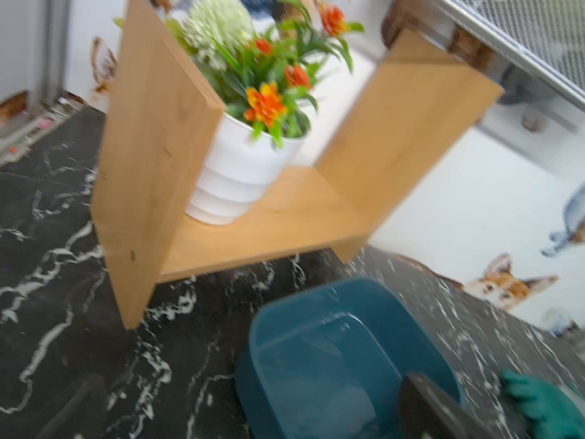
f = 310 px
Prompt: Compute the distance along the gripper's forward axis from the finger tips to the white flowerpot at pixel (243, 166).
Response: 185 mm

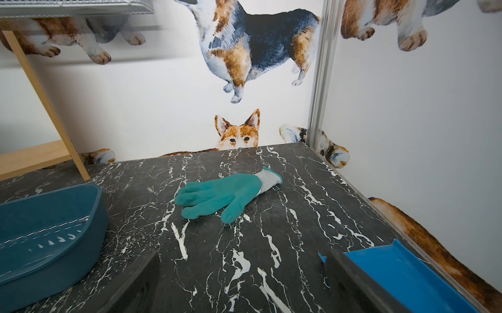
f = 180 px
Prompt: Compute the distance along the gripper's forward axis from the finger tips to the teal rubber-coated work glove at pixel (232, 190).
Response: 231 mm

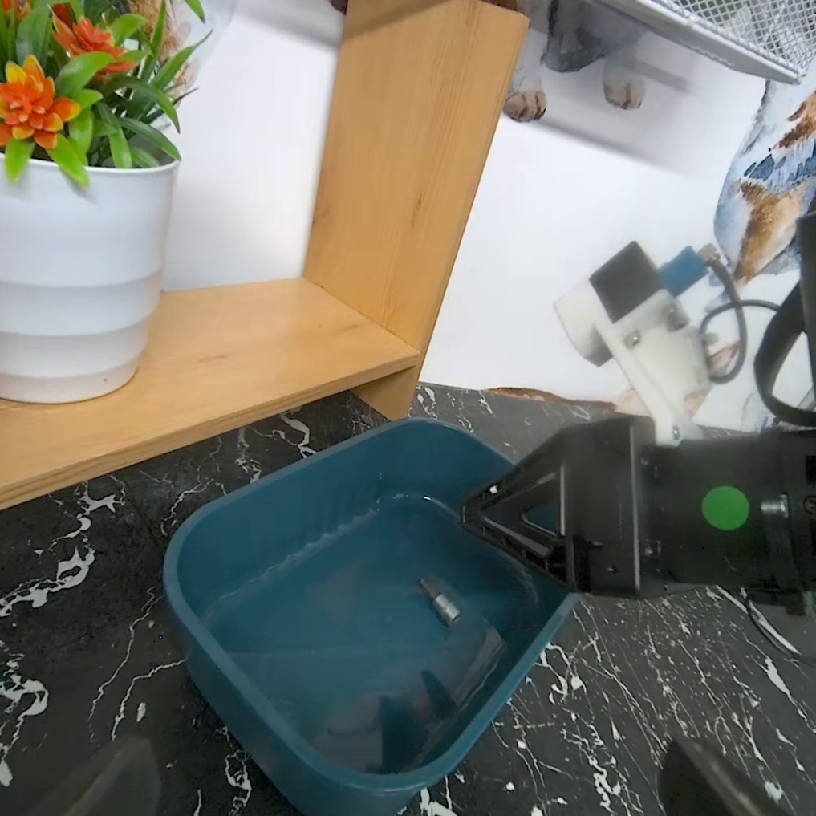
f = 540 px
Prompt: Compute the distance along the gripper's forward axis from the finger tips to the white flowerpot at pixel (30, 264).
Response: 172 mm

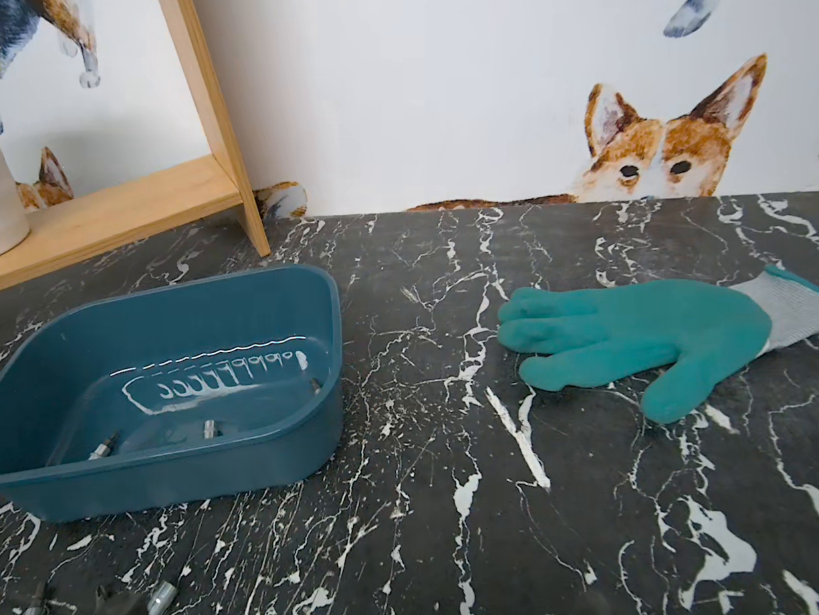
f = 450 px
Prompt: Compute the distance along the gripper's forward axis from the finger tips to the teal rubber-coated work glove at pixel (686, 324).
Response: 225 mm

